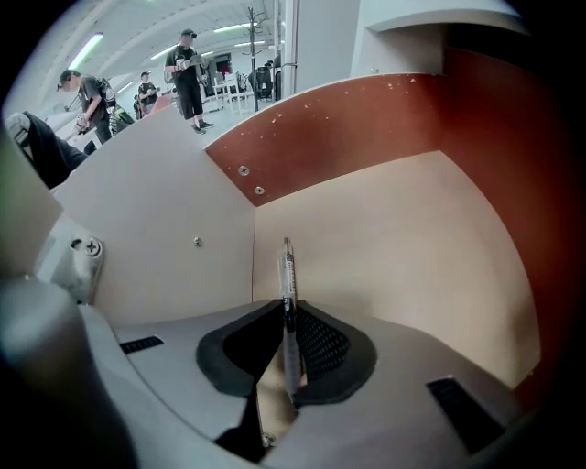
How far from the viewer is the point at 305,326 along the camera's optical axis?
0.088 m

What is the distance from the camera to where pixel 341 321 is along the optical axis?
0.223ft

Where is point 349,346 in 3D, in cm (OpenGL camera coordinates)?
(2.4, -4.7, -4.6)

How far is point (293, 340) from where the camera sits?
3.89 inches

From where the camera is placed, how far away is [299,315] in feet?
0.312

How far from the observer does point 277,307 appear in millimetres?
97

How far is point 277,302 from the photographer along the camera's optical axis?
102mm

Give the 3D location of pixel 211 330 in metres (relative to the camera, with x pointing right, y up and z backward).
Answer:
(-0.038, -0.046, -0.053)

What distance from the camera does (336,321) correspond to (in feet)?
0.221

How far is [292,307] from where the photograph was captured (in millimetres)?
103

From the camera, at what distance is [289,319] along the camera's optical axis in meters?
0.100
